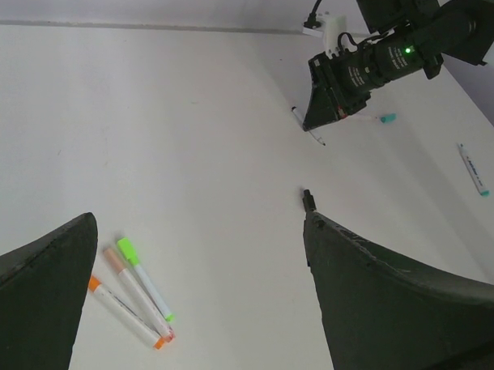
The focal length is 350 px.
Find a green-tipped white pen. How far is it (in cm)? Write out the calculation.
Position in the image: (125, 244)
Endpoints: (120, 239), (172, 319)
Span in pixels = sqrt((172 - 120)^2 + (319 - 239)^2) = 95 px
Actual span ≈ 10.7 cm
Depth = focal length * actual span / span in pixels = 350 * 10.7 / 95 = 39.4 cm
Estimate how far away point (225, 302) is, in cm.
40.7
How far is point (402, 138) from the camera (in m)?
0.639
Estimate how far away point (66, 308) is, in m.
0.115
